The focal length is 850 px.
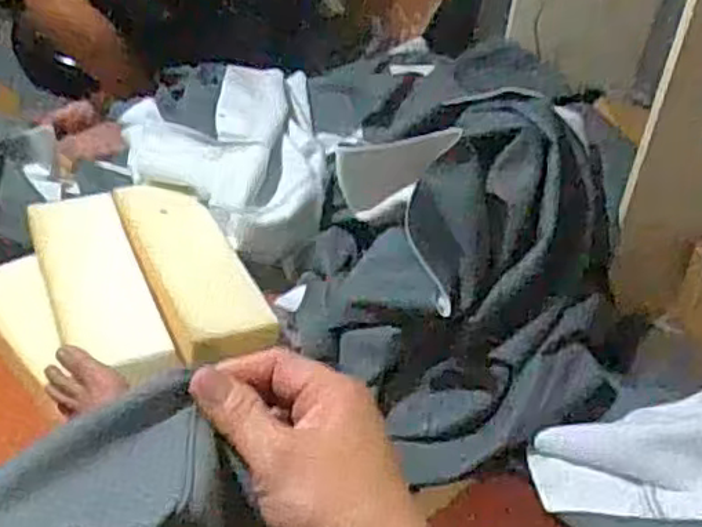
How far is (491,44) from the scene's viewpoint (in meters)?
1.417

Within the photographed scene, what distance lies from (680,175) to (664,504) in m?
0.460

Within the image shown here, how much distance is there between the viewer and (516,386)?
1.052 m

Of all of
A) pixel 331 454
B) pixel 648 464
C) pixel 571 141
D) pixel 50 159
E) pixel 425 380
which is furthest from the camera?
pixel 50 159

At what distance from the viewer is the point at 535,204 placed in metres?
1.081

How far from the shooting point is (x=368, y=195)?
1130 millimetres

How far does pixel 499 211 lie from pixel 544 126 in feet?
0.464

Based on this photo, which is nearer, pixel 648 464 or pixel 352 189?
pixel 648 464

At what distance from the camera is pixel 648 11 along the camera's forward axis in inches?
61.27

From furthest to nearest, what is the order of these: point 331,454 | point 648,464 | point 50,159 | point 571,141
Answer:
1. point 50,159
2. point 571,141
3. point 648,464
4. point 331,454

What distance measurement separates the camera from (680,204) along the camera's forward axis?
1.180 metres

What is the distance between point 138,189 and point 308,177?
0.819 ft

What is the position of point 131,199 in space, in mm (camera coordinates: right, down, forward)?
(-315, -92, 1209)

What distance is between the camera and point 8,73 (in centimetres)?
165.9

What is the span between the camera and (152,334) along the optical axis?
3.403 ft

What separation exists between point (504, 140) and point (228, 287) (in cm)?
39.3

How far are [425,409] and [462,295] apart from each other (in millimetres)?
149

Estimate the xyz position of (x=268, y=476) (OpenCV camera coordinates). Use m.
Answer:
(-0.036, 0.094, 0.372)

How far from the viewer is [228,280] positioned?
1094mm

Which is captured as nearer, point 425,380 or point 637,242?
point 425,380

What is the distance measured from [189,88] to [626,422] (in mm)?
787

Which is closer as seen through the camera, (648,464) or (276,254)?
(648,464)

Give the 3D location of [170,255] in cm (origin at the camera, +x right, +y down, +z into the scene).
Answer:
(-24.1, -1.0, 112.3)
